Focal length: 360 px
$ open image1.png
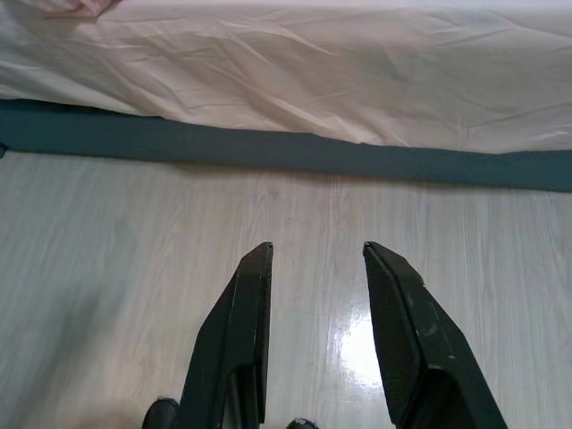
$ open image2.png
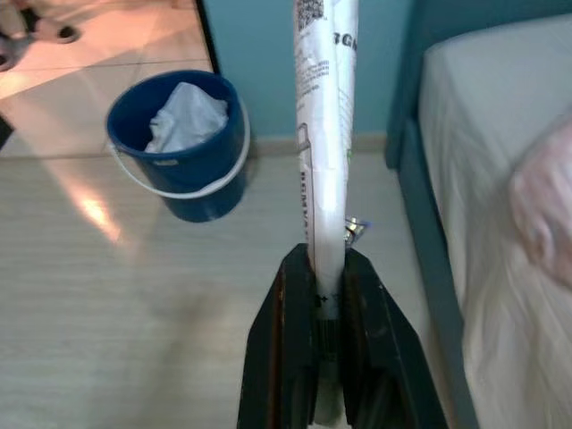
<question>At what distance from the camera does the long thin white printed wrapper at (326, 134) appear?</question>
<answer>8.2cm</answer>
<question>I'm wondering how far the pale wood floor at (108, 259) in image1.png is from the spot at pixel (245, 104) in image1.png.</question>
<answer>48.2cm</answer>
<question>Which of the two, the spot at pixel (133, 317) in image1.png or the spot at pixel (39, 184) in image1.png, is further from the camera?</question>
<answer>the spot at pixel (39, 184) in image1.png</answer>
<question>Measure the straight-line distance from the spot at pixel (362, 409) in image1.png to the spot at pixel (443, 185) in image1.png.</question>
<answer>48.6cm</answer>
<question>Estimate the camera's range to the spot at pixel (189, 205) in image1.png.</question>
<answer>82.1cm</answer>
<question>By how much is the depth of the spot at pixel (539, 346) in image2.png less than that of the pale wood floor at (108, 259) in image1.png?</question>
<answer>44.0cm</answer>
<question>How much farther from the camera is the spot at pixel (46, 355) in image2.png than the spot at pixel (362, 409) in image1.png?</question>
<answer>17.5cm</answer>
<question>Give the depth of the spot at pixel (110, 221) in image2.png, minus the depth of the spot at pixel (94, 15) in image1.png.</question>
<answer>49.8cm</answer>
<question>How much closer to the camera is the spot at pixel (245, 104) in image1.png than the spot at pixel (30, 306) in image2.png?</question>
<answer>28.2cm</answer>
